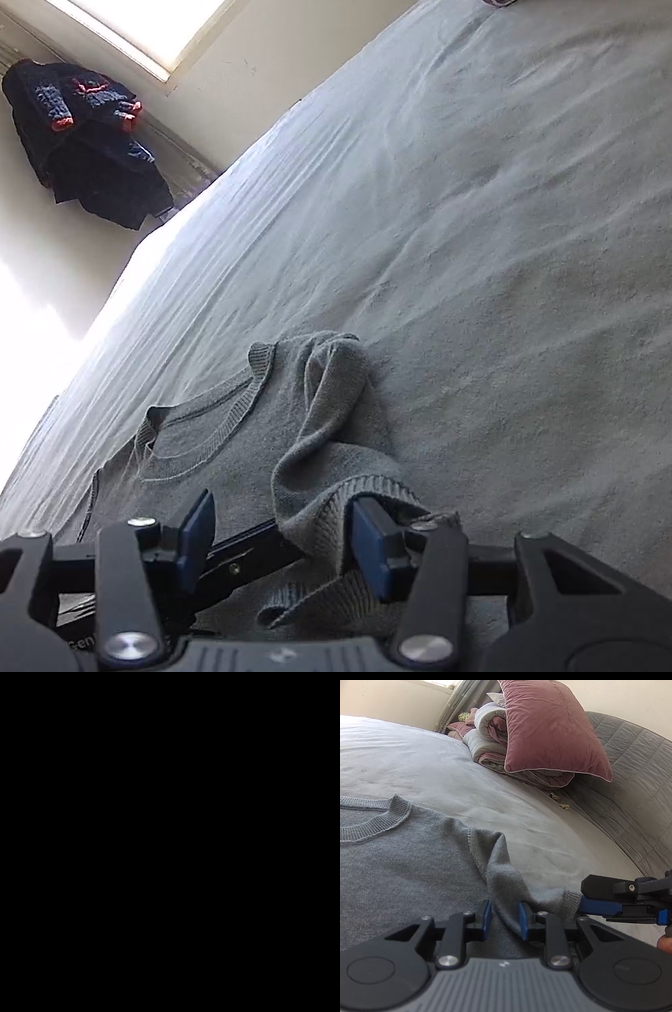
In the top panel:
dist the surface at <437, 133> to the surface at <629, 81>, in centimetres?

19.9 cm

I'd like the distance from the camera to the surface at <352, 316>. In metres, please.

0.338 m

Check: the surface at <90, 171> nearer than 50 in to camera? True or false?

false

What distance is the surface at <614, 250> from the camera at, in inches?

7.8 in

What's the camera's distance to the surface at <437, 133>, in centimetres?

42.2 cm

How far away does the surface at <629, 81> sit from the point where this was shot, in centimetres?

24.8 cm

